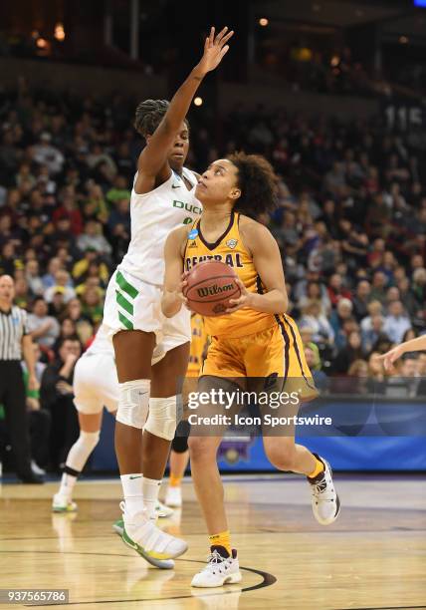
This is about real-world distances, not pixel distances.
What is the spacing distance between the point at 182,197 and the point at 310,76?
19.3m

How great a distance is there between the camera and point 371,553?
6.44m

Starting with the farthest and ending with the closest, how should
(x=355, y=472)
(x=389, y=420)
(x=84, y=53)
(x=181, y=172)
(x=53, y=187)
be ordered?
(x=84, y=53) → (x=53, y=187) → (x=355, y=472) → (x=389, y=420) → (x=181, y=172)

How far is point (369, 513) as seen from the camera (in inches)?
345

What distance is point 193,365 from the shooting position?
31.3 ft

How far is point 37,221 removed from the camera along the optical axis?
605 inches

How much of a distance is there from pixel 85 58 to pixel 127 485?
1696 cm

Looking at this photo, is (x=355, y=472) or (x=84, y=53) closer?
(x=355, y=472)

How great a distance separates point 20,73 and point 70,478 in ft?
43.3

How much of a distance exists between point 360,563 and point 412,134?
19430 millimetres

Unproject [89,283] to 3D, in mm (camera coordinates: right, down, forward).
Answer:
(-1533, -265, 13836)

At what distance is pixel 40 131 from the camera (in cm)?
1789

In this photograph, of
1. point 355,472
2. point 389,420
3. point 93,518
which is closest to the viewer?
point 93,518

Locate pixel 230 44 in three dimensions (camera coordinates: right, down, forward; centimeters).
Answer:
(36, -537, 2308)

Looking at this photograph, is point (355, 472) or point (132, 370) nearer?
point (132, 370)

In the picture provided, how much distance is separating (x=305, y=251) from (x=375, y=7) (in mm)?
8754

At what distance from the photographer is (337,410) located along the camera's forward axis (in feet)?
30.4

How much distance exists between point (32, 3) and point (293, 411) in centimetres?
1897

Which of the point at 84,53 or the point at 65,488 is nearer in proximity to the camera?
the point at 65,488

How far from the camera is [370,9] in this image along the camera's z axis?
24.8 m

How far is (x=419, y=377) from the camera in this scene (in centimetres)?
1214

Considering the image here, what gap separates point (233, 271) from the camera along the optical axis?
5.12 meters

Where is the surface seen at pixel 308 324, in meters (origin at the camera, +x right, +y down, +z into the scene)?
(1.31, 0.27, 15.45)
